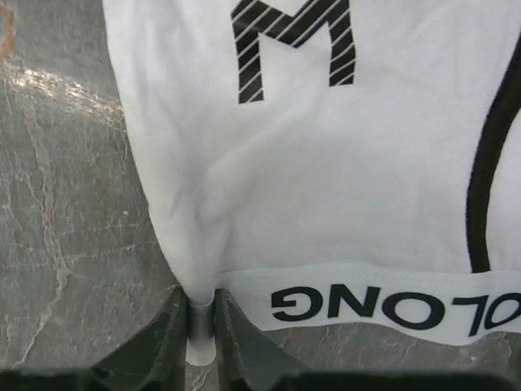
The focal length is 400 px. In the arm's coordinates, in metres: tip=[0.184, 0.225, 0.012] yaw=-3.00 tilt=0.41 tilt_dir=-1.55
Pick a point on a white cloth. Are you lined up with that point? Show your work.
White cloth: pixel (321, 189)
Spot straight below the gripper: (201, 298)
Error right in the image ≈ 0.040 m
Error up in the image ≈ 0.043 m
Image right, in the arm's axes = (cos(yaw), sin(yaw)) = (cos(-3.00), sin(-3.00)) = (-0.990, -0.141)
Image up, in the arm's axes = (-sin(yaw), cos(yaw)) = (0.141, -0.990)
Move = error right * image right + error up * image up = 0.040 * (-0.990, -0.141) + 0.043 * (0.141, -0.990) = (-0.034, -0.048) m
Goal = tip + move = (0.184, 0.225) + (-0.034, -0.048) = (0.150, 0.177) m
Distance to move = sqrt((-0.034)^2 + (-0.048)^2) = 0.059 m
Lined up (within 0.02 m)? 0.059 >= 0.02, so no
